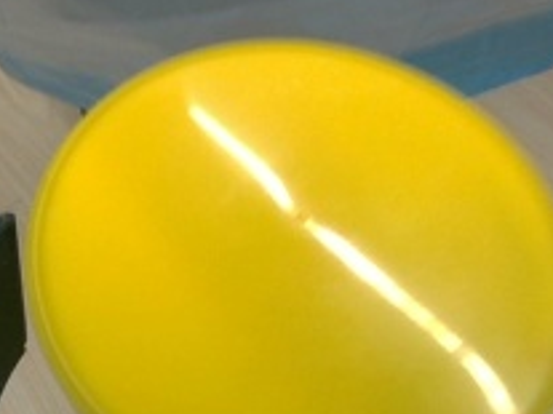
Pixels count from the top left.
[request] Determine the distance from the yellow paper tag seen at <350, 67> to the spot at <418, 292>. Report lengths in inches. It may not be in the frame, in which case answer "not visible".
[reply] not visible
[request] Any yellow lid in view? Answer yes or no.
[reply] Yes.
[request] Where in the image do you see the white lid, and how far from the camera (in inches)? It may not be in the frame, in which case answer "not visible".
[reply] not visible
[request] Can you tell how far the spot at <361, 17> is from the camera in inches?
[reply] 5.9 in.
